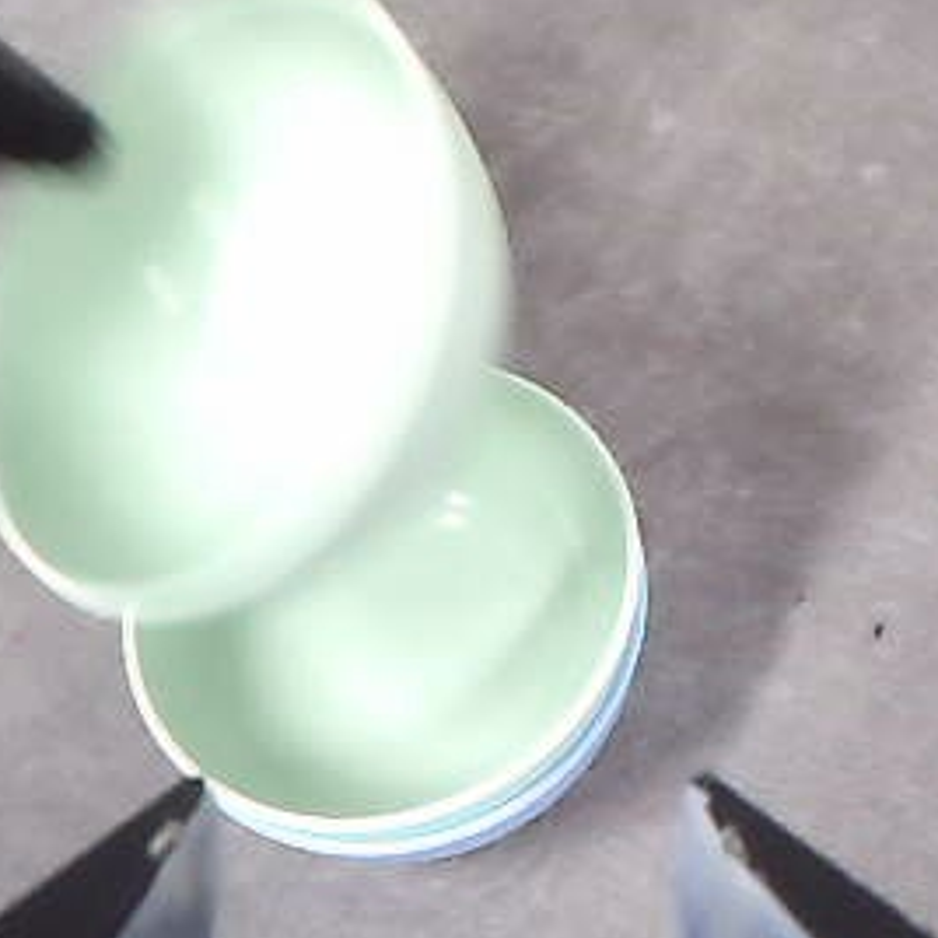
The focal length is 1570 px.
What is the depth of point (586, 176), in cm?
54.5
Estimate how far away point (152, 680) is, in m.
0.403
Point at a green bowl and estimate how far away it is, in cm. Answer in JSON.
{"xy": [232, 327], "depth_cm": 38.4}
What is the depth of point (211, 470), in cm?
37.3
